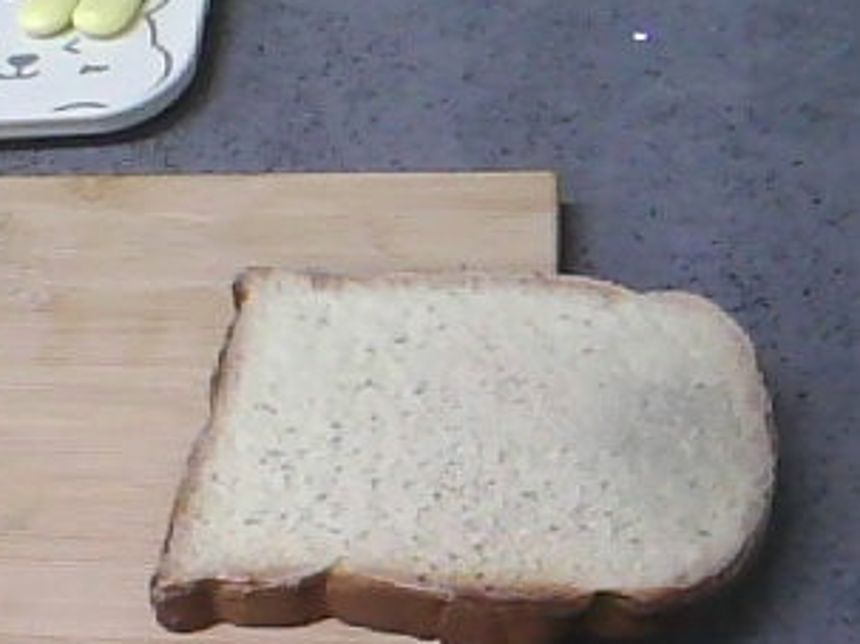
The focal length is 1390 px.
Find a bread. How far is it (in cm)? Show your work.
Position in the image: (466, 458)
Edge pixels: (191, 454), (773, 466)
Size in the image = sqrt((773 - 191)**2 + (466 - 454)**2) = 582 px
True size ~ 13.5 cm
Distance from the camera = focal length * true size / size in the image = 1390 * 13.5 / 582 = 32.2 cm
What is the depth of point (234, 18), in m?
0.527
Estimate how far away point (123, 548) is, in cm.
34.7
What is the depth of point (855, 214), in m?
0.414
